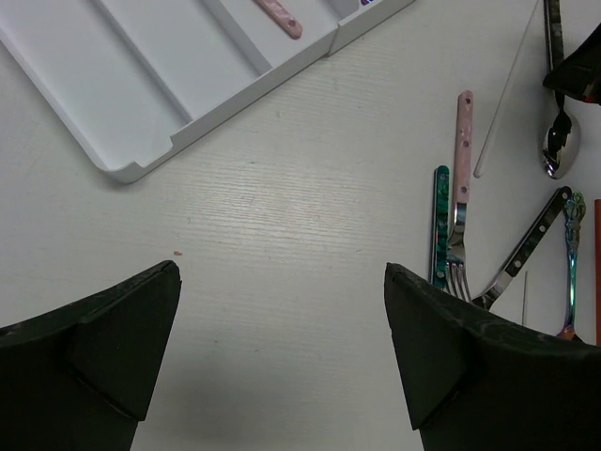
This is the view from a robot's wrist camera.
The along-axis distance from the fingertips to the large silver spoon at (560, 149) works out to 22 cm.
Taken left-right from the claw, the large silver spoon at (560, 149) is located 27 cm to the right.
